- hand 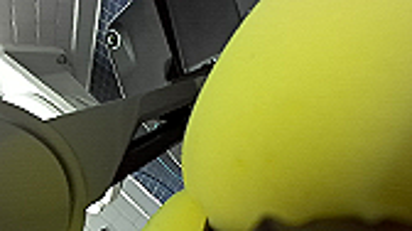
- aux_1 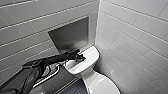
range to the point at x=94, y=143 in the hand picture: 18 cm
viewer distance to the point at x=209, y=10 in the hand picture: 49 cm
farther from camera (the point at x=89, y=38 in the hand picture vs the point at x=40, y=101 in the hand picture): the point at x=89, y=38 in the hand picture
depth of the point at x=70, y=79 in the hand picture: 102 cm
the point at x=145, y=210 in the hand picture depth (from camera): 112 cm
